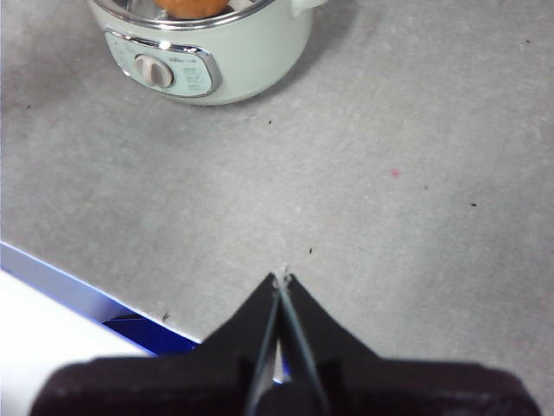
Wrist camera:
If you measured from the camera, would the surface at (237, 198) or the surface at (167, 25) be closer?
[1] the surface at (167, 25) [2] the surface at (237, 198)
[1] the surface at (167, 25)
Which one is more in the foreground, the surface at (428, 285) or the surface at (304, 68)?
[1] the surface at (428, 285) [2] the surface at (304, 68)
[1] the surface at (428, 285)
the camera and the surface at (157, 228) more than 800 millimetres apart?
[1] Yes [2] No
[2] No
